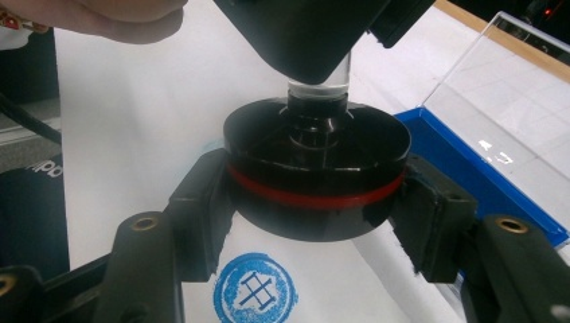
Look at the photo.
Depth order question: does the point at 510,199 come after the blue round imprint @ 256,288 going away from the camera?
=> Yes.
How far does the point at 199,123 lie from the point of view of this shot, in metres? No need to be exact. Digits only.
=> 0.24
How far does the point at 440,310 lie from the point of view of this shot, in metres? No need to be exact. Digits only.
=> 0.16
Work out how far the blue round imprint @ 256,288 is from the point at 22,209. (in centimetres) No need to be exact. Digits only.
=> 17
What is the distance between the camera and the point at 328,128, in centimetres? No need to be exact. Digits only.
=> 8
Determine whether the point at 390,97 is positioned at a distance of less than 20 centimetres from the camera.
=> No.
